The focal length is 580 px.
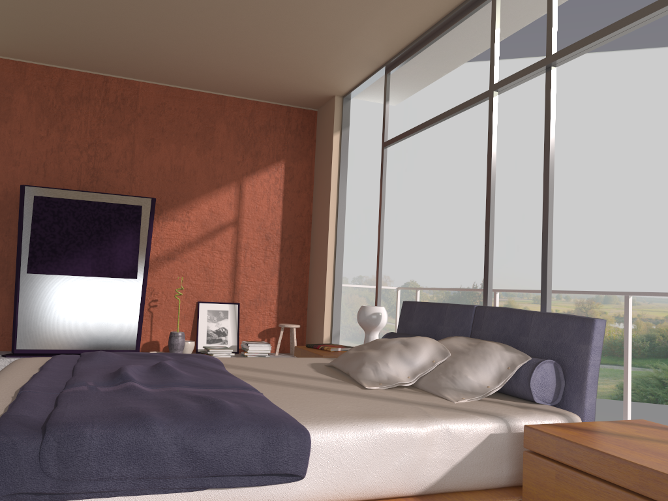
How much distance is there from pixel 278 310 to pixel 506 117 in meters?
18.3

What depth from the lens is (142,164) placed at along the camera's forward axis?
20.2 ft

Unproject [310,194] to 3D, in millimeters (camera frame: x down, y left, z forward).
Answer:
(-666, 281, 6833)

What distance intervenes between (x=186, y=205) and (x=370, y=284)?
17.6 metres

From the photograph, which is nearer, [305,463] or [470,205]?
[305,463]

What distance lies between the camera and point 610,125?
69.5 feet

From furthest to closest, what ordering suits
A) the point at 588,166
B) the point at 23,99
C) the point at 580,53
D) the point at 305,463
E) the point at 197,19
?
the point at 588,166
the point at 23,99
the point at 197,19
the point at 580,53
the point at 305,463

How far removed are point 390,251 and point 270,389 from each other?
2109 cm

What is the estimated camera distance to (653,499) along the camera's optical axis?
1528 mm

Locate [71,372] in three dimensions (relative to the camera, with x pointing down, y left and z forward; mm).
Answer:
(544, 1174, 2586)

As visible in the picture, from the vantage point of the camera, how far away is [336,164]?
6347mm

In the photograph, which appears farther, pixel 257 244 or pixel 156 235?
pixel 257 244

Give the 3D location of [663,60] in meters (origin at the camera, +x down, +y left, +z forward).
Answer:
(-6.85, -11.86, 20.84)

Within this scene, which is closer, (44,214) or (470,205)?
(44,214)

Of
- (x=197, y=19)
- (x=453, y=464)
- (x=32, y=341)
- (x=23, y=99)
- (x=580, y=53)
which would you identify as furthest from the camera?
(x=23, y=99)

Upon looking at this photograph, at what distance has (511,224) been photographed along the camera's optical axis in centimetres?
2200

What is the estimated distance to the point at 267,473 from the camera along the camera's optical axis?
172 centimetres

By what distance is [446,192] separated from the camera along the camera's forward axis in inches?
900

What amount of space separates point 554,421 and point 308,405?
3.04ft

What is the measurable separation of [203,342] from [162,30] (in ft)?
10.3

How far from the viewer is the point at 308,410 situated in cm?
205

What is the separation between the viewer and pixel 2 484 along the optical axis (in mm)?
1479

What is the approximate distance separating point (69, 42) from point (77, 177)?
1.32 meters
